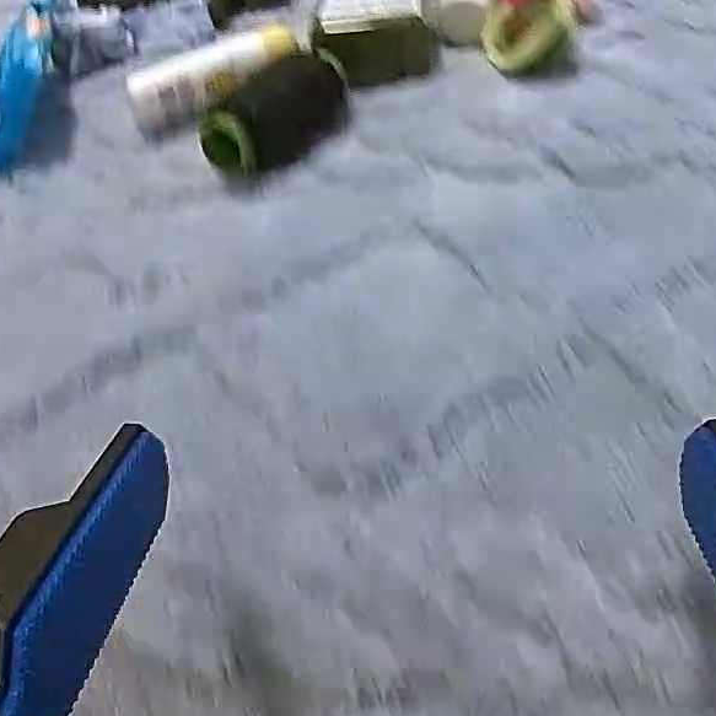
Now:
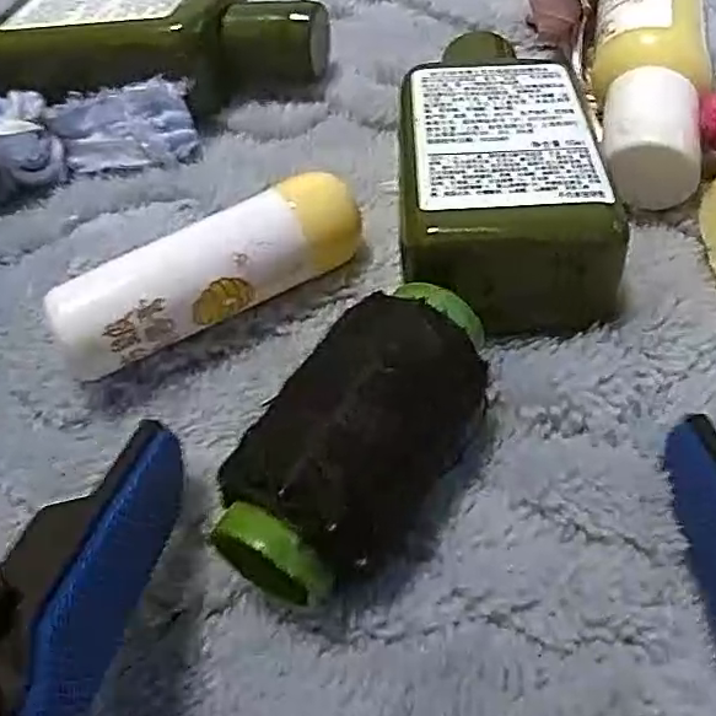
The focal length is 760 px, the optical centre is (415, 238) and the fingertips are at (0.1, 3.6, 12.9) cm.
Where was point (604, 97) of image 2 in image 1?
out of view
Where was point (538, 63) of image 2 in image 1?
out of view
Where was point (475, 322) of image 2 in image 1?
[343, 68]
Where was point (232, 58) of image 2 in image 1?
out of view
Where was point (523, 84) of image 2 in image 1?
out of view
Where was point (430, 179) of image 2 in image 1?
[327, 12]
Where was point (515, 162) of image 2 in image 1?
[372, 2]
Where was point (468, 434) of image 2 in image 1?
[334, 113]
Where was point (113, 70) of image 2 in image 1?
out of view
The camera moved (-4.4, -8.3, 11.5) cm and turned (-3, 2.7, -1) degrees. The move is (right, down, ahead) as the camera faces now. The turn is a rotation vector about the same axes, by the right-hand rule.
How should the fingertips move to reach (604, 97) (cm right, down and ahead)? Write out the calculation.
Same point in image 1: out of view, so can't triangulate
Depth ~ 17.1 cm
Right of the camera ~ 4.4 cm
Down from the camera ~ -3.3 cm
Offset = (right, down, depth) - fingertips = (4.4, -3.3, 17.1) - (0.1, 3.6, 12.9) = (4.3, -6.9, 4.2) cm
Between the fingers? no
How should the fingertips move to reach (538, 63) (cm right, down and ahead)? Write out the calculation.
Same point in image 1: out of view, so can't triangulate
Depth ~ 16.7 cm
Right of the camera ~ 2.8 cm
Down from the camera ~ -4.0 cm
Offset = (right, down, depth) - fingertips = (2.8, -4.0, 16.7) - (0.1, 3.6, 12.9) = (2.7, -7.6, 3.8) cm
Between the fingers? no
